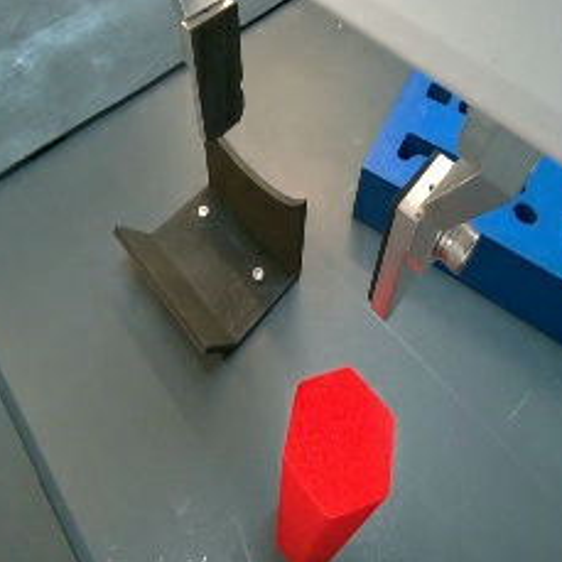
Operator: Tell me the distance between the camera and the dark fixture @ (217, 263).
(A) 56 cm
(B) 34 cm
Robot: (B) 34 cm
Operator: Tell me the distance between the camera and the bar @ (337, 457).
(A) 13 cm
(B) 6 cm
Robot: (A) 13 cm
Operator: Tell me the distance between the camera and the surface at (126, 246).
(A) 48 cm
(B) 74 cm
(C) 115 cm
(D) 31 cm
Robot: (D) 31 cm
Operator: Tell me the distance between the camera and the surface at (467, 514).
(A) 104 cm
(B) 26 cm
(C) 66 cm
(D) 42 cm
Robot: (B) 26 cm
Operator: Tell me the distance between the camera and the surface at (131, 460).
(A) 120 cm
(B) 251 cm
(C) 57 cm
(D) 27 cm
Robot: (D) 27 cm
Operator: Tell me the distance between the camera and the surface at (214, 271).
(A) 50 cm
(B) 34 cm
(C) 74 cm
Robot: (B) 34 cm
